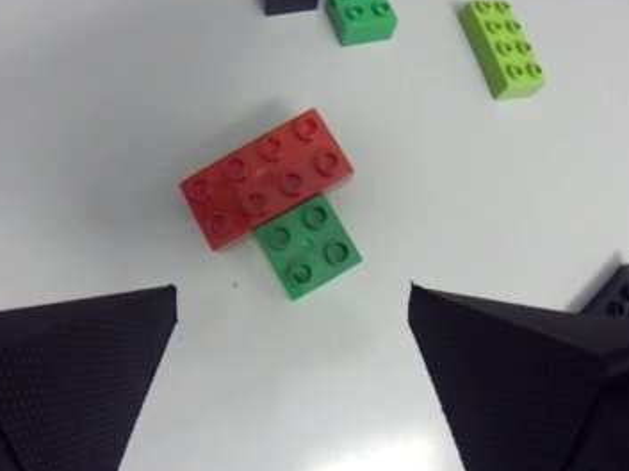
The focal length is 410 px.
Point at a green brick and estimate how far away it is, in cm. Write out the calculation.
Pixel: (314, 250)
Endpoints: (273, 266), (343, 225)
Apparent size = √((343 − 273)² + (266 − 225)²) = 81 px
Physical size ≈ 3.2 cm
Distance = focal length × physical size / apparent size = 410 × 3.2 / 81 = 16.2 cm
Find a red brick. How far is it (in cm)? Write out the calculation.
Pixel: (269, 179)
Endpoints: (195, 218), (333, 140)
Apparent size = √((333 − 195)² + (218 − 140)²) = 159 px
Physical size ≈ 6.2 cm
Distance = focal length × physical size / apparent size = 410 × 6.2 / 159 = 16.0 cm
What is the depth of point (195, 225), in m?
0.191
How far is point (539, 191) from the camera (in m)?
0.206
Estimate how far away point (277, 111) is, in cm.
20.8
